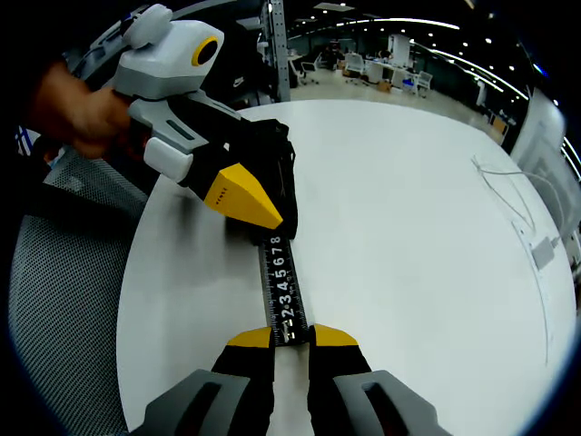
(1) Which of the case at x=268, y=169 and the spot at x=251, y=204 is the camera farther from?
Solution: case at x=268, y=169
(2) The spot at x=372, y=138 — depth (millimetres)? No need to be exact. Just the number.
Solution: 250
(3) Estimate depth: the spot at x=332, y=329. I need it in millimetres. No need to be exact. Just the number.
Solution: 97
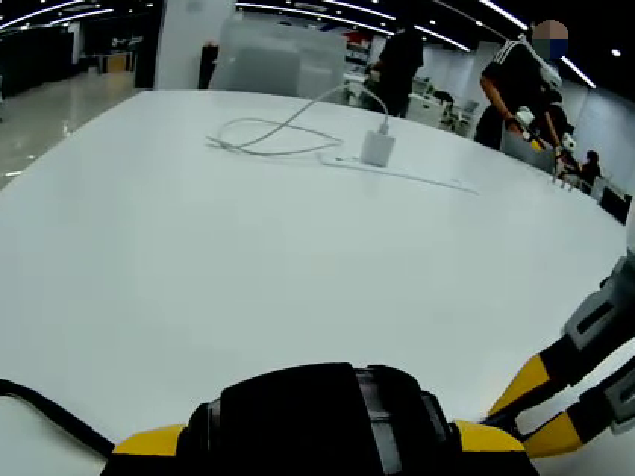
(4) Which of the black tape measure case at x=312, y=466 and the spot at x=417, y=310 is the camera farther from?
Solution: spot at x=417, y=310
(5) The spot at x=397, y=266 — depth (millimetres)? No need to be exact. Just the number.
Solution: 282
(6) Estimate depth: the spot at x=220, y=17. I need it in millimetres. No need to be exact. Just the number.
Solution: 3539
